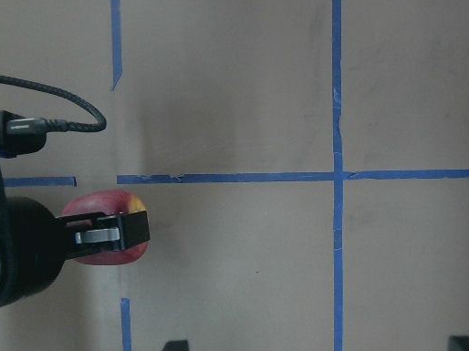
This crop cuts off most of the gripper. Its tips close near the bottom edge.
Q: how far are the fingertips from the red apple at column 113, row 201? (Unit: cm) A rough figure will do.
About 30 centimeters

